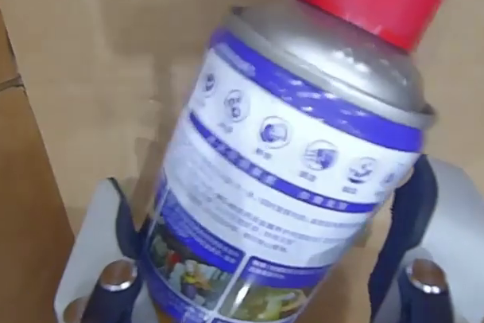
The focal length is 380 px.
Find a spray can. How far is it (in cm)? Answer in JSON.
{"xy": [304, 118], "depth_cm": 7.1}
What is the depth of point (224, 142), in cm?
7.7
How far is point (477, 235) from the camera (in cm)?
8.8
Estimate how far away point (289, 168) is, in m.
0.075
